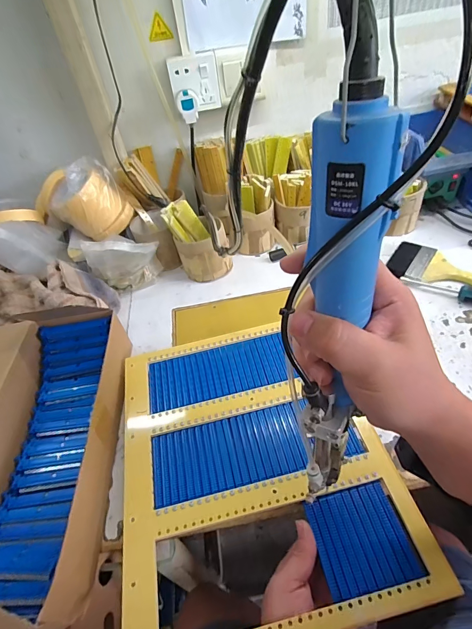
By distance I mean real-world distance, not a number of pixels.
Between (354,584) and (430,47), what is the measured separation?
36.60 inches

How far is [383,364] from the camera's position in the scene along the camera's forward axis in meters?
0.204

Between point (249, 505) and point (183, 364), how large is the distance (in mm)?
219

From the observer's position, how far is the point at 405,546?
0.342m

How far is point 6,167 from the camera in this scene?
0.785m

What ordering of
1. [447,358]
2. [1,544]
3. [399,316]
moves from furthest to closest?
[447,358]
[1,544]
[399,316]

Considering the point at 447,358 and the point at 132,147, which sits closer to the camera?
the point at 447,358

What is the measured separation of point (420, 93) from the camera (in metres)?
0.783

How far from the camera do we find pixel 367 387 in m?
0.210

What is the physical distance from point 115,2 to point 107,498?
77.6 cm

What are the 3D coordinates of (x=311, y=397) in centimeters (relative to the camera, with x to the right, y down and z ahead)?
(4.8, 5.3, 22.7)

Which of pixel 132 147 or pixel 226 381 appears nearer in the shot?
pixel 226 381

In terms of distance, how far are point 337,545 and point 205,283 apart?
19.25 inches

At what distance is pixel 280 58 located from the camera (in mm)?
693

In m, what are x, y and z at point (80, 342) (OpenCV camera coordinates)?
(-0.240, 0.044, 0.550)

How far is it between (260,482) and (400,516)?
0.143 meters

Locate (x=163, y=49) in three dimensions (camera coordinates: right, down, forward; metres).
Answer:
(-0.135, -0.491, 0.661)

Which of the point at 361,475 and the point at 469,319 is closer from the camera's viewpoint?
the point at 361,475

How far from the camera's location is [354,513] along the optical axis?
36.8 cm

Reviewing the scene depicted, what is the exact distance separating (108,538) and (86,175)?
601 mm

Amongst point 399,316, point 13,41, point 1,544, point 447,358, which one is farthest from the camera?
point 13,41

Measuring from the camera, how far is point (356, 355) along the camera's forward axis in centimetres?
20.2

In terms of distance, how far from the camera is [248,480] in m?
0.405
